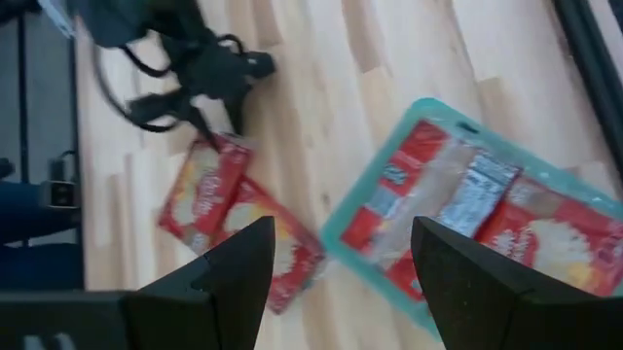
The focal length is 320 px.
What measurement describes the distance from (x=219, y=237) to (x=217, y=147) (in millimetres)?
123

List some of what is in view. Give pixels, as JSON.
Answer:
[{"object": "teal basket", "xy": [335, 233]}]

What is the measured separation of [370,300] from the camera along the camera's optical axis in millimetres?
349

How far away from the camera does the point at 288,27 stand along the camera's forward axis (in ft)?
1.443

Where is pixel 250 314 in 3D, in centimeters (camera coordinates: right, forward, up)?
(-1.6, 7.8, -3.4)

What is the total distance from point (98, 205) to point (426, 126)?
0.538 metres

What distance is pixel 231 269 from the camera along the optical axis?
68 mm

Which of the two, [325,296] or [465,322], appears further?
[325,296]

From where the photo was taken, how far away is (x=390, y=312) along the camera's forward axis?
0.342 metres

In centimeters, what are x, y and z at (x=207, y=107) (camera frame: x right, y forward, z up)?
(-16.3, 47.8, 10.5)

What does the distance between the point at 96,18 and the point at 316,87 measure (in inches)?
9.31

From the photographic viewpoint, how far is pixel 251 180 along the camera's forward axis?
1.369 ft

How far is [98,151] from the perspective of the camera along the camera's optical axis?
1.818 ft

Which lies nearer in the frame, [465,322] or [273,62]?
[465,322]

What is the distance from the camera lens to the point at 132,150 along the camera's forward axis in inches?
20.79

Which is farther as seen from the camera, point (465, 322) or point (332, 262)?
point (332, 262)

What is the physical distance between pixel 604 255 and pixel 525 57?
0.207m

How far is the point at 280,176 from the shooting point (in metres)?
0.405
